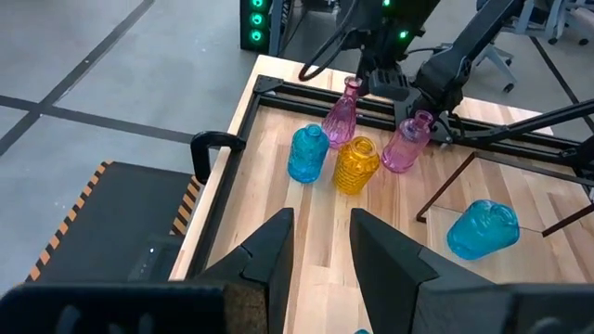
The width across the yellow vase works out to seven centimetres.
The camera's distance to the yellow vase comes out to forty-nine centimetres.
